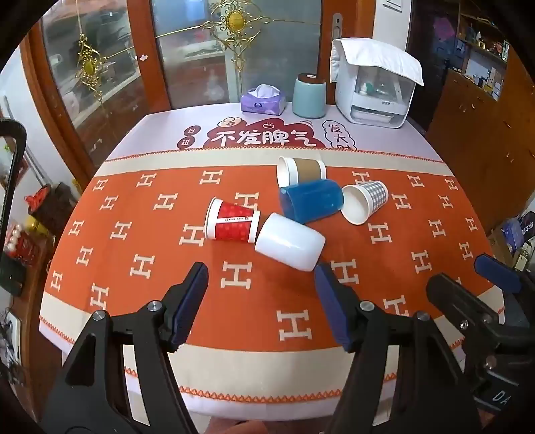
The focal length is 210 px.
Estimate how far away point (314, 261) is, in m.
0.283
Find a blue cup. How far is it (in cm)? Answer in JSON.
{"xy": [305, 202], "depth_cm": 33.2}
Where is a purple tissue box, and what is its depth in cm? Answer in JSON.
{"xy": [270, 106], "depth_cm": 61.2}
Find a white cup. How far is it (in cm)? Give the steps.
Pixel: (287, 241)
Edges: (260, 229), (319, 255)
Size in the image = √((319 − 260)² + (255 − 229)²) = 64 px
Physical size ≈ 9.3 cm
Distance from the camera = focal length × physical size ÷ size in the image = 210 × 9.3 ÷ 64 = 30.5 cm
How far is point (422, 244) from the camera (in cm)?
32.7
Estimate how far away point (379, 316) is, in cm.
6.6
